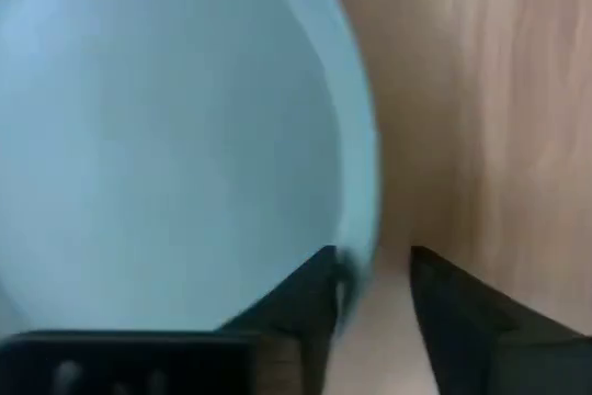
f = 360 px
For the tool to point directly at the white plate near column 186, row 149, does it move up or down in the camera picture? Answer in JSON. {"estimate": "up"}
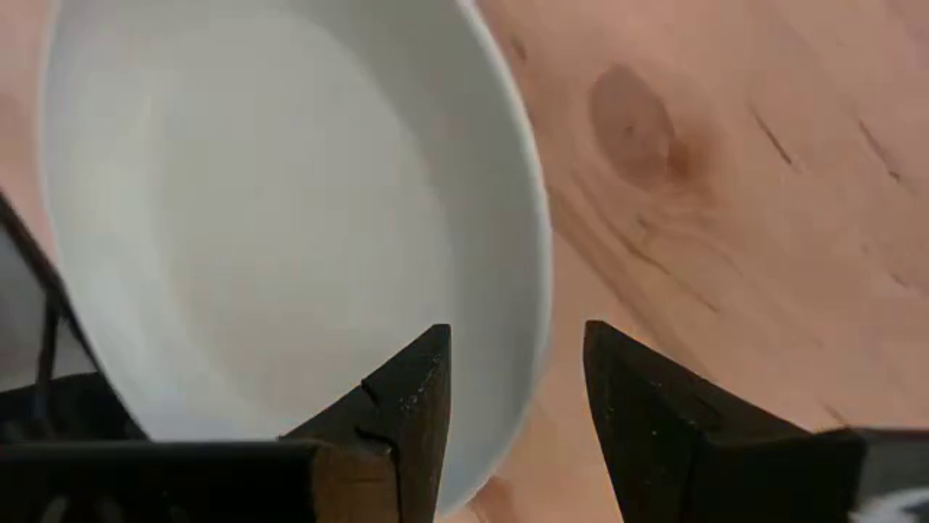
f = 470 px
For the tool to point directly at the white plate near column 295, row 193, does it move up or down in the camera picture? Answer in JSON. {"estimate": "up"}
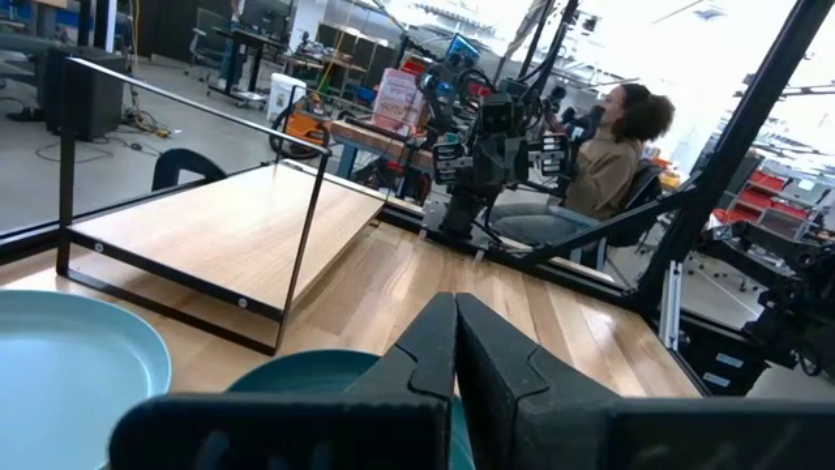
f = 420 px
For the tool to point directly at the dark teal plate near column 315, row 371, does it move up or down in the camera picture? Answer in JSON. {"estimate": "down"}
